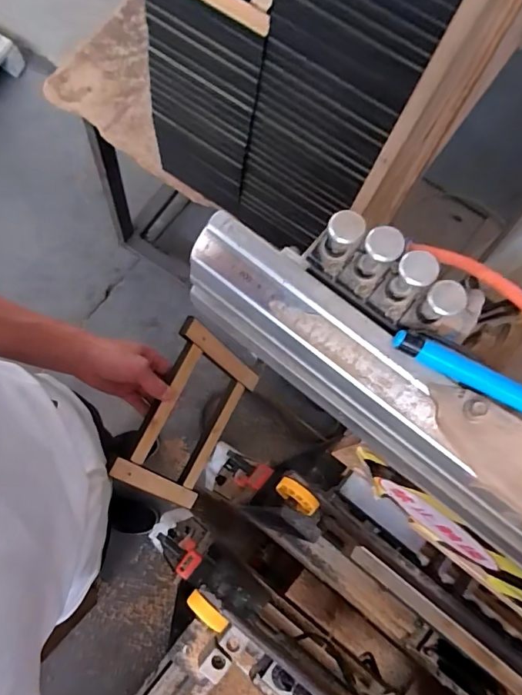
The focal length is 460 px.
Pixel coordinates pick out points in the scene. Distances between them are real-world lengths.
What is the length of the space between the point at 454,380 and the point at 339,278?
0.084 metres

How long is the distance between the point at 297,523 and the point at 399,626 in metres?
0.541

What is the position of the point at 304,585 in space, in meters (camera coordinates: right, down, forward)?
(0.123, 0.779, 1.406)

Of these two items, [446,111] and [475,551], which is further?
[446,111]

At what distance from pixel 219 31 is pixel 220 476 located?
0.972 m

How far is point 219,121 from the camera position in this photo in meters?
0.771

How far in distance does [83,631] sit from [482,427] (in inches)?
56.60

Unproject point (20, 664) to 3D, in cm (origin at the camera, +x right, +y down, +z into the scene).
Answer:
(-13.5, 18.0, 21.3)

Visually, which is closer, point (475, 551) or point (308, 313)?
point (308, 313)

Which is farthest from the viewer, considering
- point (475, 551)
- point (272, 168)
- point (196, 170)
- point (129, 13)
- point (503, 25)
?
point (129, 13)

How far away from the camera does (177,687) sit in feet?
3.257

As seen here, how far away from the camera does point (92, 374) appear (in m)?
0.556

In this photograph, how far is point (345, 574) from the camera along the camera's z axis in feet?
3.013

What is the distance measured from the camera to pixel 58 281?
167.1cm

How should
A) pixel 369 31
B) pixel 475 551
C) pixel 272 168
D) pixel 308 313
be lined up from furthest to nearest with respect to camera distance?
pixel 272 168, pixel 369 31, pixel 475 551, pixel 308 313

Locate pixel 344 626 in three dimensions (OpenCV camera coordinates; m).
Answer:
(0.239, 0.871, 1.348)

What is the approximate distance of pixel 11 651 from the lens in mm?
208

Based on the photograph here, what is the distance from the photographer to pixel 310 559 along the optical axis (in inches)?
36.44

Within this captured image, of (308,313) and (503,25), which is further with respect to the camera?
(503,25)

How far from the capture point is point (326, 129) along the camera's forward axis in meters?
0.677

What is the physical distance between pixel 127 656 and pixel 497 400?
1428mm

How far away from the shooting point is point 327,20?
0.563 m
